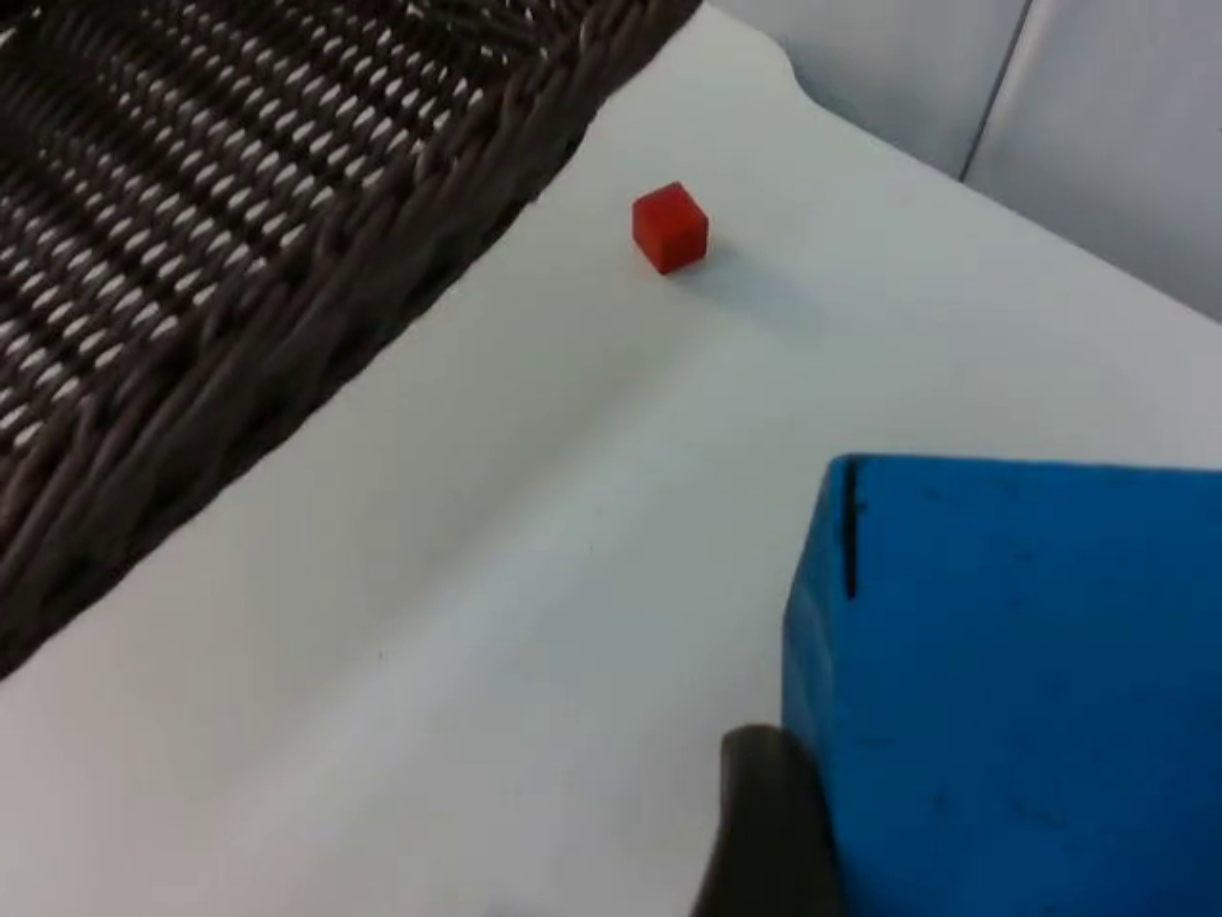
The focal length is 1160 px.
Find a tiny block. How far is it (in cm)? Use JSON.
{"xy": [669, 228], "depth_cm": 58.0}
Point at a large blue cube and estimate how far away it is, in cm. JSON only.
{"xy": [1012, 669], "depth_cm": 9.8}
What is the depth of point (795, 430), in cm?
55.6
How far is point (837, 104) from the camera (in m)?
0.695
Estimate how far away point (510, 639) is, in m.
0.498
